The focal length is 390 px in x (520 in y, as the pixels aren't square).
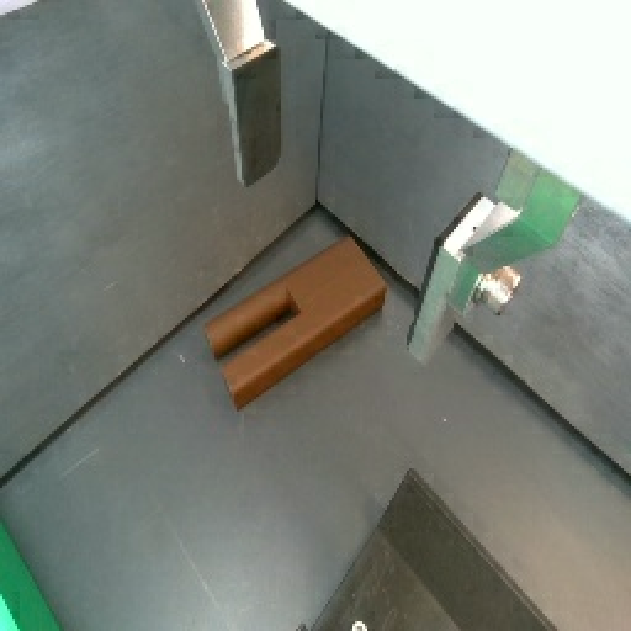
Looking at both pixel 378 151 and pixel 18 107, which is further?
pixel 378 151

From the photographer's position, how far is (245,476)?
0.287 metres

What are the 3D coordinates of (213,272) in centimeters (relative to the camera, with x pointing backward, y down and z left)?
(-35.6, -3.2, 8.7)

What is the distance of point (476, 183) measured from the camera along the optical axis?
331 millimetres

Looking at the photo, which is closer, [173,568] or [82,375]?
[173,568]

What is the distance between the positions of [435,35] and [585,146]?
29mm

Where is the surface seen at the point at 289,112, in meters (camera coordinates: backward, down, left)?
(-0.391, -0.157, 0.019)

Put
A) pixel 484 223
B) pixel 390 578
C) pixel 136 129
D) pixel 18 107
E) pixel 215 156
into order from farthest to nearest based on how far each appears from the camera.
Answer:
1. pixel 215 156
2. pixel 136 129
3. pixel 18 107
4. pixel 390 578
5. pixel 484 223

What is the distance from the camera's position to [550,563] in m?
0.259

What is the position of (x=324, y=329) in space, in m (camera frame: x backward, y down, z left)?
(-0.321, 0.007, -0.013)

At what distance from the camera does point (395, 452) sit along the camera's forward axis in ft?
0.969

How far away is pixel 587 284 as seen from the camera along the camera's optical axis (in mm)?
290

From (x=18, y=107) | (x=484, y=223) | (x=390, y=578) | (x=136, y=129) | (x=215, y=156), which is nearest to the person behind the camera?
(x=484, y=223)

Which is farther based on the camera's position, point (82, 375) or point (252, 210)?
point (252, 210)

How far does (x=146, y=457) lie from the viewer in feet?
0.964

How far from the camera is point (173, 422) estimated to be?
12.09 inches

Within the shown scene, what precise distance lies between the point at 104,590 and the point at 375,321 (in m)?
0.256

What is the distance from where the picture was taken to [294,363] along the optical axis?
12.63 inches

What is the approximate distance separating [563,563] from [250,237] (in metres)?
0.315

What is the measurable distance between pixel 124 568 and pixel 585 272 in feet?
1.214

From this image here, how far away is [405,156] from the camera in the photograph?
364mm

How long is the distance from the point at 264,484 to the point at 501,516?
6.72 inches

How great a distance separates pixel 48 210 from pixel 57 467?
146 mm
